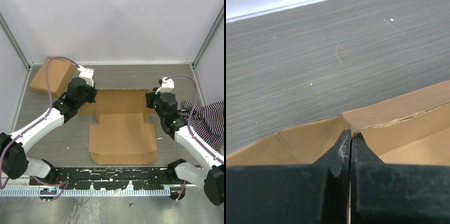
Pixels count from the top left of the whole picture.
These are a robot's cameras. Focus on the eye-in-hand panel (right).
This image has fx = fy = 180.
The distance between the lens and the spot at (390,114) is 13.3 cm.
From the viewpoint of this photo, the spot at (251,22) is 43.6 cm away.
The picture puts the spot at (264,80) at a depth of 39.2 cm.
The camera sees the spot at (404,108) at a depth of 13.7 cm.
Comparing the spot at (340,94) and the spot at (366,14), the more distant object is the spot at (366,14).
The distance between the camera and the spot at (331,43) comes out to 42.2 cm.
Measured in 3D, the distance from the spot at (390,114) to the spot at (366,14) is 40.0 cm.
